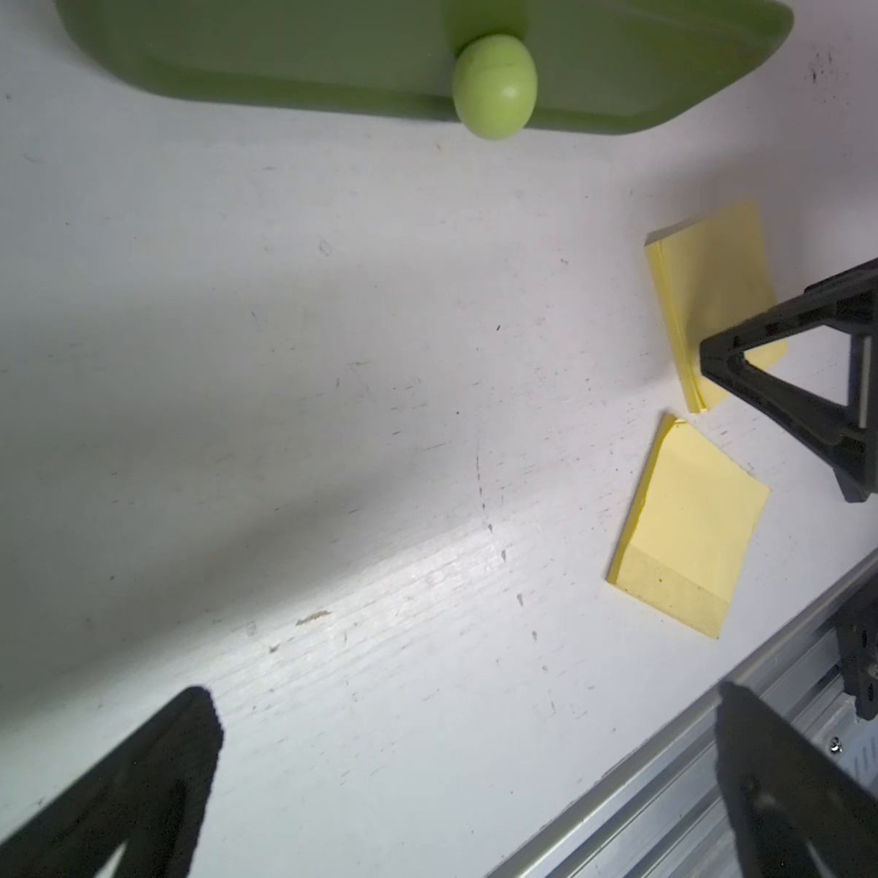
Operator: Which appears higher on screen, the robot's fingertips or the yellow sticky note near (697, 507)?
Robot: the yellow sticky note near (697, 507)
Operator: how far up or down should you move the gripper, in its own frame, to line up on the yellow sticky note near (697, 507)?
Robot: down by 4.7 cm
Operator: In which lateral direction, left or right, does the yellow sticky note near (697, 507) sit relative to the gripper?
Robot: right
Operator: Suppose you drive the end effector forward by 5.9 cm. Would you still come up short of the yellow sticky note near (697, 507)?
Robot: yes
